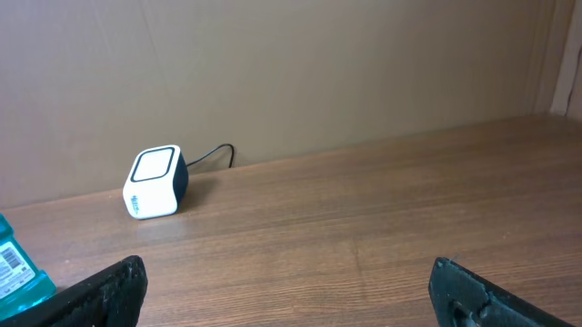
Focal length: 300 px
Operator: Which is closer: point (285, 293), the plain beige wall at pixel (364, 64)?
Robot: point (285, 293)
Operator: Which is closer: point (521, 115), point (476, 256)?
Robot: point (476, 256)
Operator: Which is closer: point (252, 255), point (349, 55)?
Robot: point (252, 255)
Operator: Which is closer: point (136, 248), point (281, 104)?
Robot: point (136, 248)
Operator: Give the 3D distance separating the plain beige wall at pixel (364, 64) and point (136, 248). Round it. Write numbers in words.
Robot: twenty inches
